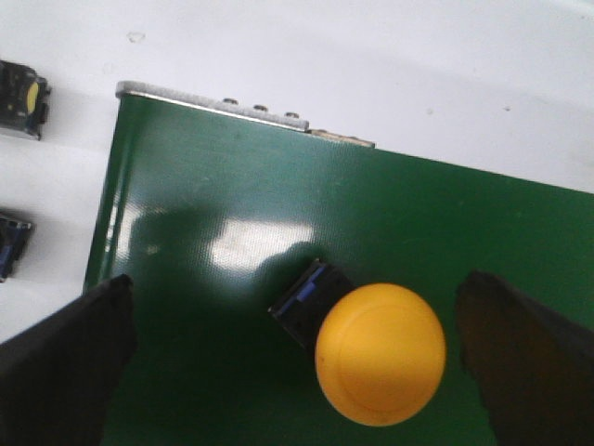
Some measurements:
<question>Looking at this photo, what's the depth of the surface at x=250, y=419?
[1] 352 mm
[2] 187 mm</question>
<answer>[2]</answer>
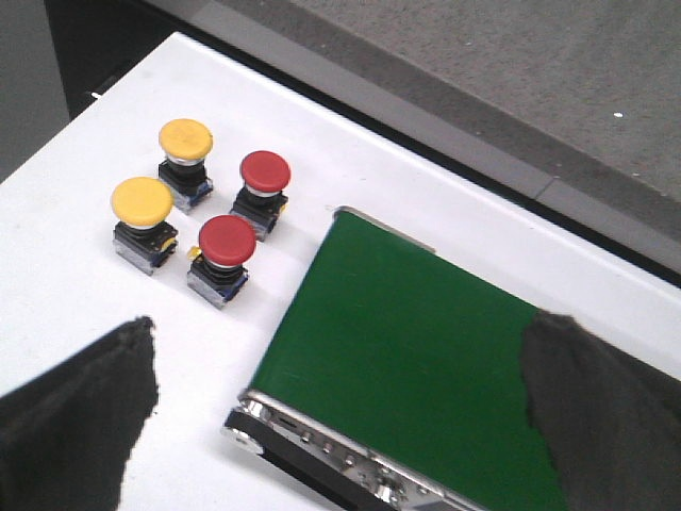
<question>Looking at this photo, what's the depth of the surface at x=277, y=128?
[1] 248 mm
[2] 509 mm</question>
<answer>[2]</answer>
